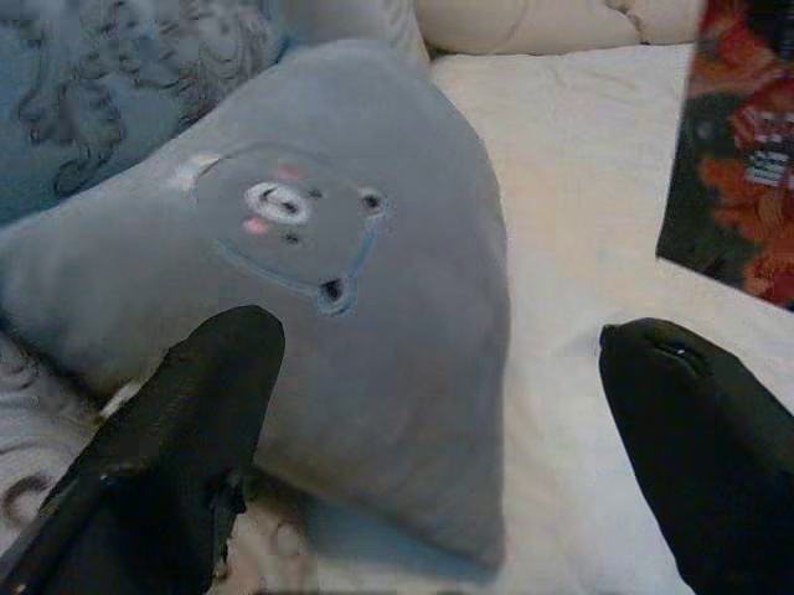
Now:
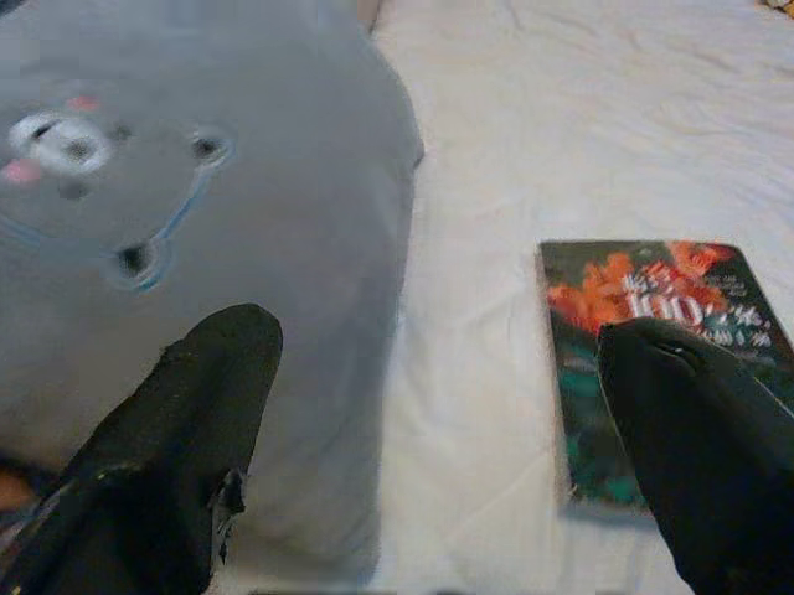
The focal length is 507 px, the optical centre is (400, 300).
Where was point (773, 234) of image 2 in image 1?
out of view
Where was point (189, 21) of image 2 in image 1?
[343, 104]
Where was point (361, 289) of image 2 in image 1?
[488, 316]
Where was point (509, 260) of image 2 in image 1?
[584, 295]
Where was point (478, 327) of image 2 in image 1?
[565, 355]
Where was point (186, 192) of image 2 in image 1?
[363, 238]
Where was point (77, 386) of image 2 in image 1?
[297, 390]
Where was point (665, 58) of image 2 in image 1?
hidden
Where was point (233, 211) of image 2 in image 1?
[395, 252]
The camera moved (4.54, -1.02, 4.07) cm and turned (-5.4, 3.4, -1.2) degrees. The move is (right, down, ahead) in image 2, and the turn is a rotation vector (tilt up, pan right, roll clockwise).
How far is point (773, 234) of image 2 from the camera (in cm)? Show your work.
Match in image 1: out of view, so can't triangulate
Depth by eye ≈ 40.7 cm
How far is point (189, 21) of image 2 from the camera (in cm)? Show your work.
Match in image 1: (343, 104)
Lens distortion: small
Corrected for the turn = (343, 104) rotated by (5.4, -3.4, 1.2) degrees = (314, 43)
Parallax in x = 314 − 189 = 125 px
Pixels from centre = 314 − 400 = -86 px
Depth = (focal length × move right − pixels from centre × move ahead) ÷ parallax = (507 × 4.54 − (-86) × 4.07) ÷ 125 = (2301.78 − (-350.02)) ÷ 125 = 2651.8 ÷ 125 = 21.2 cm
